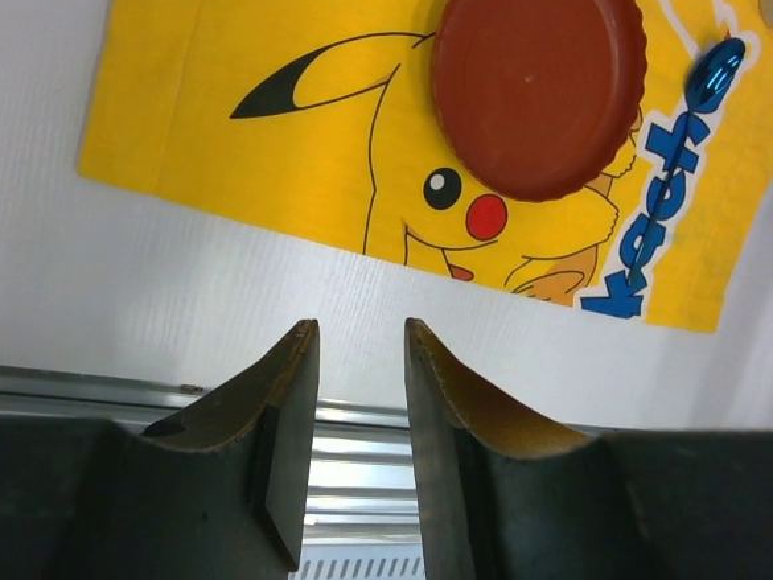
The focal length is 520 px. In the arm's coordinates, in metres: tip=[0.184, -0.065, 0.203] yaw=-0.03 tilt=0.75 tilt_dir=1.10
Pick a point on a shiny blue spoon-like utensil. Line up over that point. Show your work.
Shiny blue spoon-like utensil: at (719, 68)
Where the gripper would land: (252, 235)
Offset right in the image ≈ 0.364 m
Offset up in the image ≈ 0.116 m
Image right, in the arm's axes = (cos(yaw), sin(yaw)) = (cos(-0.03), sin(-0.03)) = (1.000, -0.030)
Image up, in the arm's axes = (-sin(yaw), cos(yaw)) = (0.030, 1.000)
Move = offset right × image right + offset up × image up = 0.364 × (1.000, -0.030) + 0.116 × (0.030, 1.000) = (0.367, 0.105) m
Goal = tip + move = (0.184, -0.065) + (0.367, 0.105) = (0.551, 0.040) m
Distance to move = √(0.367² + 0.105²) = 0.382 m
Already lined up (within 0.02 m)? 0.382 ≥ 0.02, so no
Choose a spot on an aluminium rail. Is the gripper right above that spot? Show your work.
Aluminium rail: at (61, 389)
Where the gripper would land: (252, 235)
Offset right in the image ≈ -0.118 m
Offset up in the image ≈ -0.088 m
Image right, in the arm's axes = (cos(yaw), sin(yaw)) = (cos(-0.03), sin(-0.03)) = (1.000, -0.030)
Image up, in the arm's axes = (-sin(yaw), cos(yaw)) = (0.030, 1.000)
Move = offset right × image right + offset up × image up = -0.118 × (1.000, -0.030) + (-0.088) × (0.030, 1.000) = (-0.121, -0.084) m
Goal = tip + move = (0.184, -0.065) + (-0.121, -0.084) = (0.063, -0.149) m
Distance to move = √((-0.121)² + (-0.084)²) = 0.147 m
Lined up (within 0.02 m)? 0.147 ≥ 0.02, so no
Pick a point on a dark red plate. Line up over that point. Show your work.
Dark red plate: at (538, 68)
Where the gripper would land: (252, 235)
Offset right in the image ≈ 0.203 m
Offset up in the image ≈ 0.109 m
Image right, in the arm's axes = (cos(yaw), sin(yaw)) = (cos(-0.03), sin(-0.03)) = (1.000, -0.030)
Image up, in the arm's axes = (-sin(yaw), cos(yaw)) = (0.030, 1.000)
Move = offset right × image right + offset up × image up = 0.203 × (1.000, -0.030) + 0.109 × (0.030, 1.000) = (0.206, 0.103) m
Goal = tip + move = (0.184, -0.065) + (0.206, 0.103) = (0.390, 0.038) m
Distance to move = √(0.206² + 0.103²) = 0.230 m
Already lined up (within 0.02 m)? 0.230 ≥ 0.02, so no
